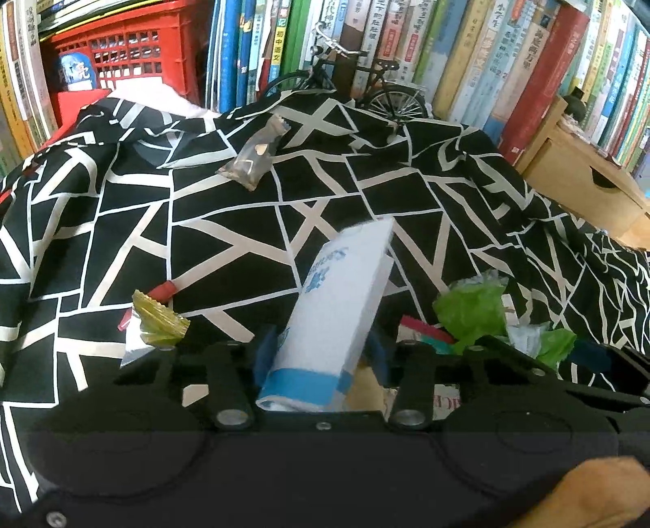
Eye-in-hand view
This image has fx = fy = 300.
Seen from the camera, the black-and-white cloth @ 228,228 lies at a depth of 21.0cm.
Seen from the camera, the red crate @ 122,53 lies at a depth of 21.6cm.
Seen from the camera, the model bicycle @ 385,66 lies at a depth of 25.7cm.
Seen from the camera, the pink-red card @ 423,329 lies at a depth of 17.7cm.
Seen from the camera, the surface at 293,164 lies at a depth of 25.4cm.
Seen from the camera, the surface at 207,257 lies at a depth of 19.5cm.
